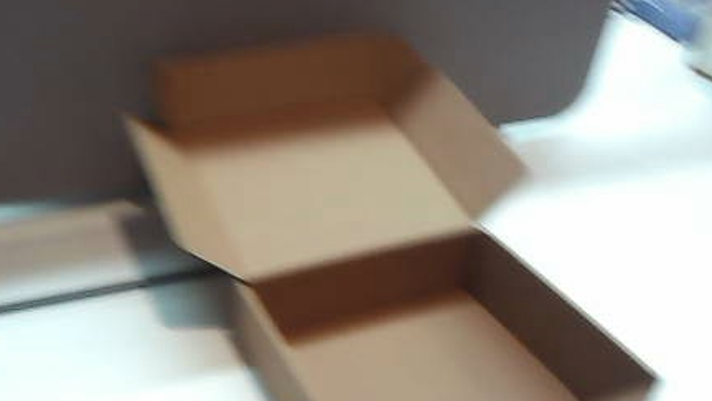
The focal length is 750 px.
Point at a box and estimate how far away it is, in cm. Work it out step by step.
Location: (327, 167)
Edges: (241, 337), (521, 173)
Size in pixels = sqrt((521 - 241)^2 + (337 - 173)^2) = 324 px
Real size ≈ 25.9 cm
Depth = focal length * real size / size in pixels = 750 * 25.9 / 324 = 60.0 cm
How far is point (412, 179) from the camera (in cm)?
63.4
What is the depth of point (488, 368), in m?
0.550
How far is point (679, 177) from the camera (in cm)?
77.8
